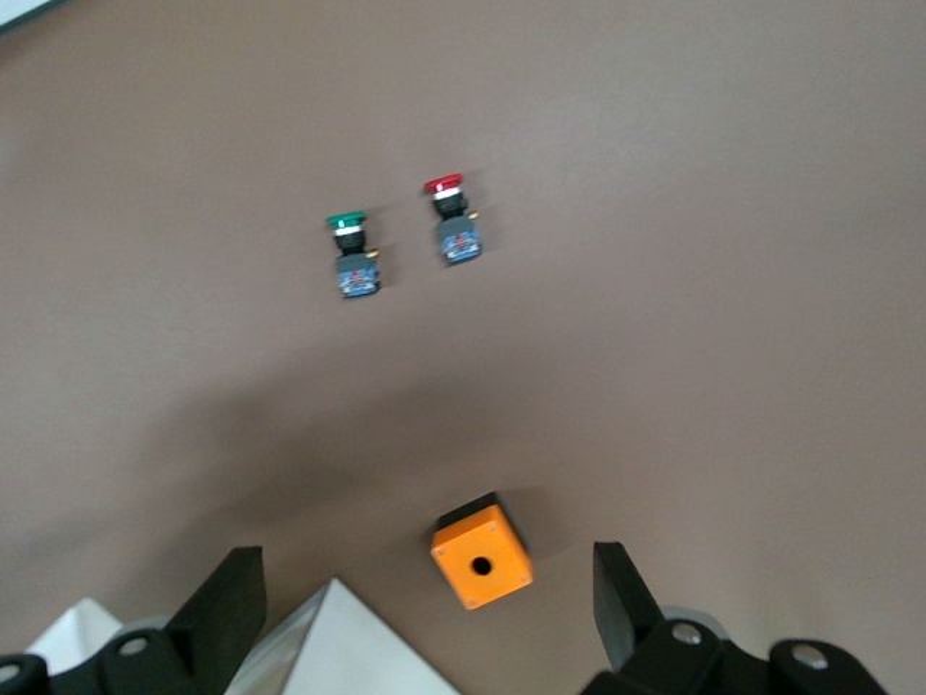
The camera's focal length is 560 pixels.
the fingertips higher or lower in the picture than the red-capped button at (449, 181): Lower.
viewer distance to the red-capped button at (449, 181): 50.7 cm.
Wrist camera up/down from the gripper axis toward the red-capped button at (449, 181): Up.
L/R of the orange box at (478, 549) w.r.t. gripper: Right.
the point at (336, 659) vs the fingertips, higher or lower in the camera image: Lower.
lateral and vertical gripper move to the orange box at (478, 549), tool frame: 2.6 cm right, 17.9 cm down.
